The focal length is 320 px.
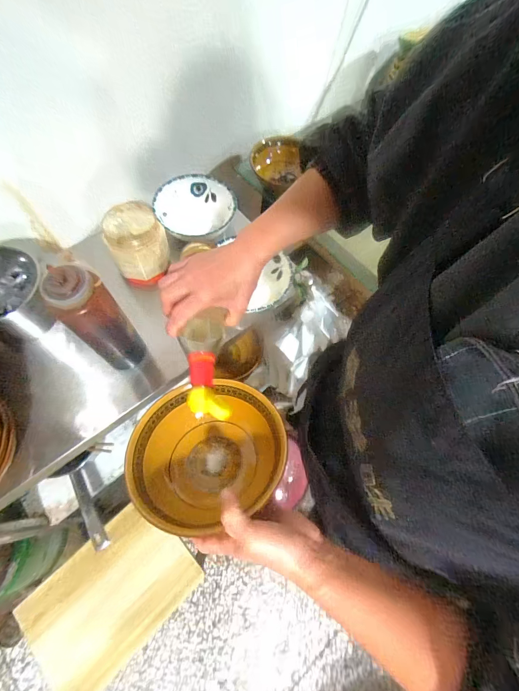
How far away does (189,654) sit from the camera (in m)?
1.051

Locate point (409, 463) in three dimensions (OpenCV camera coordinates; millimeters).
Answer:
(105, 81, 232)

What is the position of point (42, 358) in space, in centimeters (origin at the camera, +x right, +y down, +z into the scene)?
(-43.0, 2.2, 61.5)

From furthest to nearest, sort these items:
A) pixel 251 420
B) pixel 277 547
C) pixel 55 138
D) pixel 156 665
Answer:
pixel 156 665, pixel 55 138, pixel 251 420, pixel 277 547

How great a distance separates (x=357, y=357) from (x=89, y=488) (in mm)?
756

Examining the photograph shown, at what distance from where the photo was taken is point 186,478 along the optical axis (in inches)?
15.96

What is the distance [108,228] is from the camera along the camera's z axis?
23.00 inches

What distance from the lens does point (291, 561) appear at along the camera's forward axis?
307 mm

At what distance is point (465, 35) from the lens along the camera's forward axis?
0.226 m

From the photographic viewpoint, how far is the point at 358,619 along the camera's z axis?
0.939 feet

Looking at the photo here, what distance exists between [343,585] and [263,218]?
38.8 cm

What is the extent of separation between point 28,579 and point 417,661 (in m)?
1.189

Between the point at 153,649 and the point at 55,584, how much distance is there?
52.9cm

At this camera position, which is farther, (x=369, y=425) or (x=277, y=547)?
(x=277, y=547)

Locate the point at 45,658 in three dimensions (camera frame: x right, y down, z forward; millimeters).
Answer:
(-435, 628, 662)

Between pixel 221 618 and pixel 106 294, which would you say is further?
pixel 221 618

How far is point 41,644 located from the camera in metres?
0.672

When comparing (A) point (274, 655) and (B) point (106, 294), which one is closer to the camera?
(B) point (106, 294)

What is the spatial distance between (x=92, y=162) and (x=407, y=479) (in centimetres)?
88.8

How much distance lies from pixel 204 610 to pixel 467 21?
1454mm

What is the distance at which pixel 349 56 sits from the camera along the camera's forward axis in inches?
36.00

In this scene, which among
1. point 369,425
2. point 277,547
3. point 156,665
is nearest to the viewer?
point 369,425

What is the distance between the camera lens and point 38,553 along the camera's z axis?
1.023 metres
